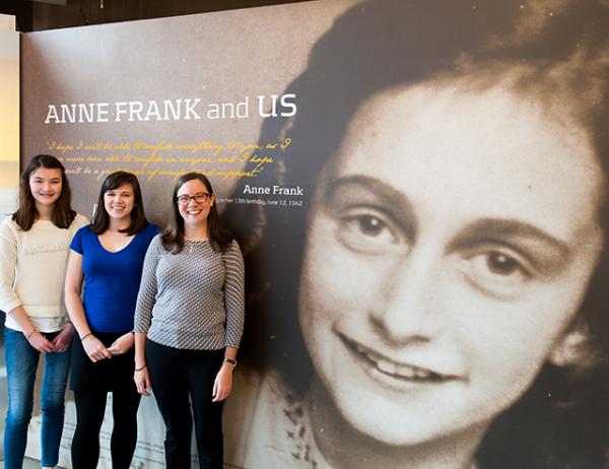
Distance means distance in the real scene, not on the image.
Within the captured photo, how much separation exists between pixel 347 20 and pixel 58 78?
146 centimetres

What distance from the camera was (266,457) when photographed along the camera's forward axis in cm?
297

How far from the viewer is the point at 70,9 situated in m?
5.11

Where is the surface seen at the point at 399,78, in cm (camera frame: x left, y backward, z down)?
(-33, -255, -54)

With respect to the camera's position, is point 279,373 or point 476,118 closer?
point 476,118

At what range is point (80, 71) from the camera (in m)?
3.26

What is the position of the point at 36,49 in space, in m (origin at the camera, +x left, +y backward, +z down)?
(1.24, -3.38, -0.86)

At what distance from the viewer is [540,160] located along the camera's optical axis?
7.66 ft

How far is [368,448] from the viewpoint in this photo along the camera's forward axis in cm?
275

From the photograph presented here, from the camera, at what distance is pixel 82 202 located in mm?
3334

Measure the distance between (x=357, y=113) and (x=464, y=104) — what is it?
394 millimetres

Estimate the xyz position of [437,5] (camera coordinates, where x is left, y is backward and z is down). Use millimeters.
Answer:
(-450, -2457, -772)

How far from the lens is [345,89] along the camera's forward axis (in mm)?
2652

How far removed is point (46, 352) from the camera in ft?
9.64

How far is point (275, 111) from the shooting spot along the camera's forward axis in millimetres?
2803

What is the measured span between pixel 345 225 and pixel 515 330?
71 cm

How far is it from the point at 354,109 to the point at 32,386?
1.74 meters

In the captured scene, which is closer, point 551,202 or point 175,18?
point 551,202

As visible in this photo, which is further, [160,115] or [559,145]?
[160,115]

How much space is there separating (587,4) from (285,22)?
1.08 meters

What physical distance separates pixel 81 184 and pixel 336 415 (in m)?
1.56
